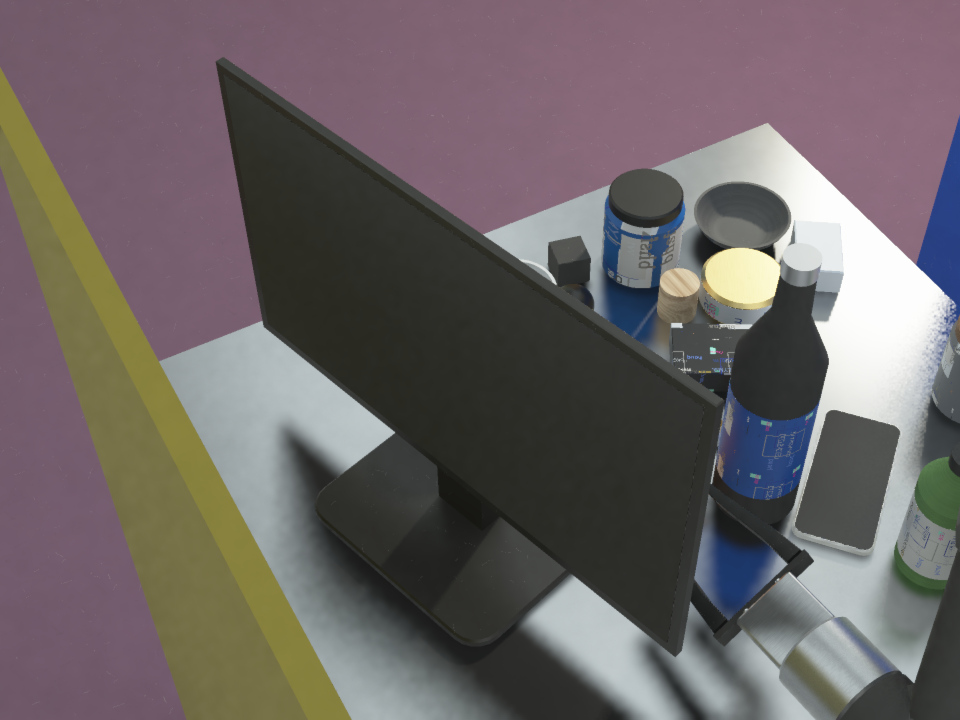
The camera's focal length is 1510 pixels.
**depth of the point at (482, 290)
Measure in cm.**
That's 108 cm.

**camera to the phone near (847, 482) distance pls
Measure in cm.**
Somewhere near 137 cm.

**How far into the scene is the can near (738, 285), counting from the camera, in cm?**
I'd say 149 cm.

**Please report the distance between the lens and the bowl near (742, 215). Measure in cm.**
Approximately 160 cm.

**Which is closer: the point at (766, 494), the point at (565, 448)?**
The point at (565, 448) is in front.

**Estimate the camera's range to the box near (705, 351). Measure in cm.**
Its depth is about 145 cm.

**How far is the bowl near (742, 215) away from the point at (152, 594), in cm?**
Close to 75 cm.

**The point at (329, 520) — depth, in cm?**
Somewhere near 135 cm.

